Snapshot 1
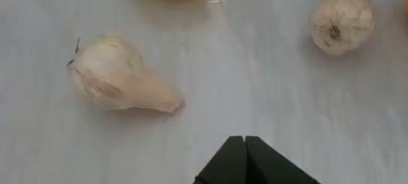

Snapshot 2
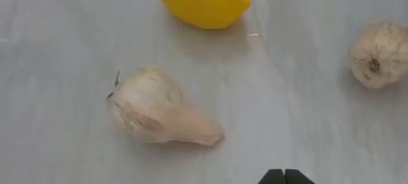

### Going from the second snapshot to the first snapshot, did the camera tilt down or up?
down

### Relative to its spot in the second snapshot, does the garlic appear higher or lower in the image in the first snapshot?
higher

